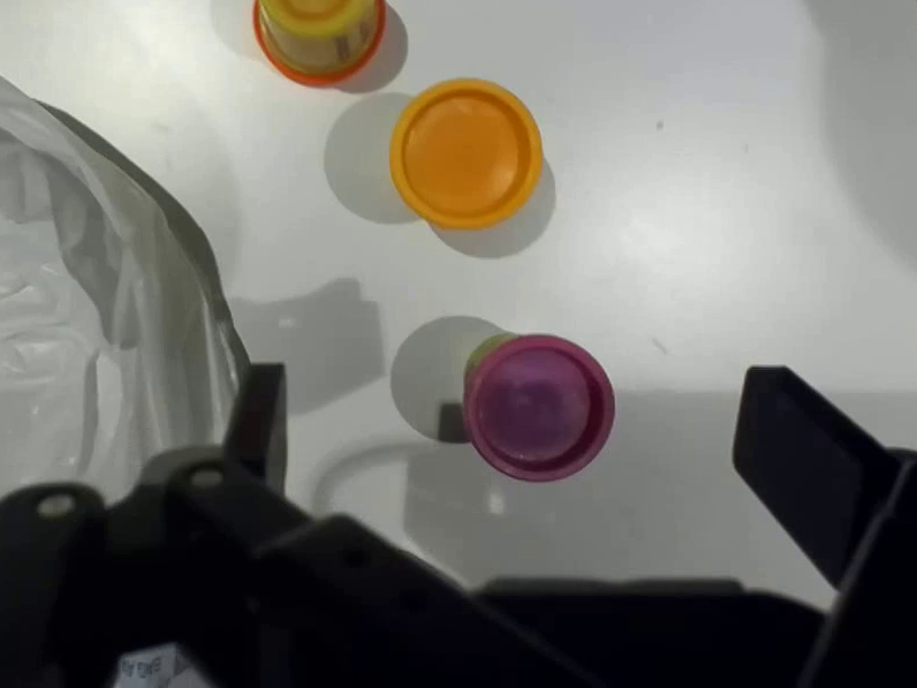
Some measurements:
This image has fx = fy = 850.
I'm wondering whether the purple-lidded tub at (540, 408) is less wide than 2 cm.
no

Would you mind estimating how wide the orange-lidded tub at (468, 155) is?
5.0 cm

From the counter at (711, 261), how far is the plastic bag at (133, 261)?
22.3 cm

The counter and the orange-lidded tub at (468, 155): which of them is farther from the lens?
the counter

